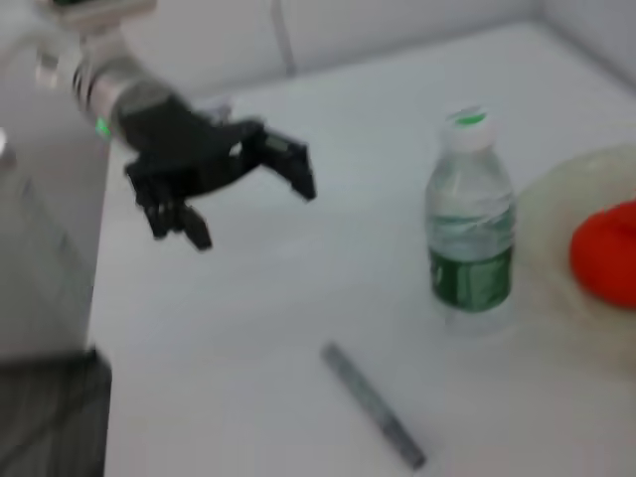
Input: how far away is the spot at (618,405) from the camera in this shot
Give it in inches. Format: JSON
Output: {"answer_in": 15.4}
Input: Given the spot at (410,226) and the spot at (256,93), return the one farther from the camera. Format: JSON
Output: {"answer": "spot at (256,93)"}
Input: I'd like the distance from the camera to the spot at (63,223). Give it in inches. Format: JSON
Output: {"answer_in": 35.5}
